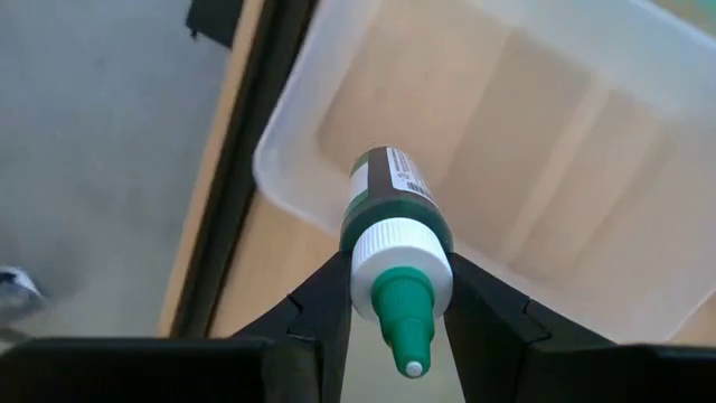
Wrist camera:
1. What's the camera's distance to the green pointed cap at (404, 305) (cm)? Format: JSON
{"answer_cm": 7.6}
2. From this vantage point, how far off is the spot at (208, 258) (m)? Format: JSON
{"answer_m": 0.215}
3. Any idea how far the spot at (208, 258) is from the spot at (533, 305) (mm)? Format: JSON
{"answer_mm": 191}
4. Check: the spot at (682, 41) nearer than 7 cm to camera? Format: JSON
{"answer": false}
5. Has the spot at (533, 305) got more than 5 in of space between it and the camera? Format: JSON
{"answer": false}
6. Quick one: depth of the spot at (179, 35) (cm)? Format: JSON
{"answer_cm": 102.8}
